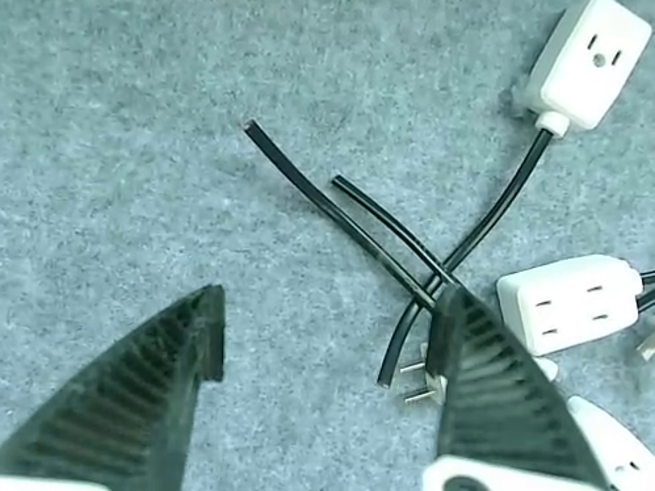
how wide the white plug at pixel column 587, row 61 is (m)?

0.033

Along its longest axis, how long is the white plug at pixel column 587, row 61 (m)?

0.055

